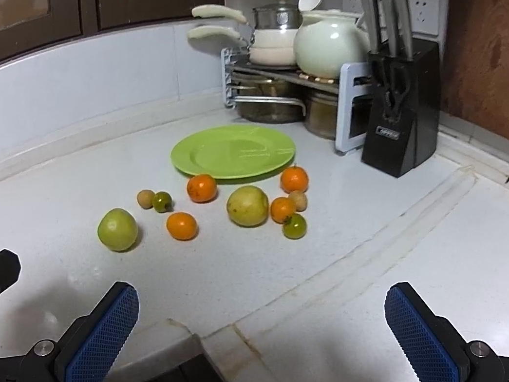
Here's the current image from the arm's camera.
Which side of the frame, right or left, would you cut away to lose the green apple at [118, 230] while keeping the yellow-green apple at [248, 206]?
Left.
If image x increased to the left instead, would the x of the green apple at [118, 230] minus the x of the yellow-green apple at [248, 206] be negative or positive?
Positive.
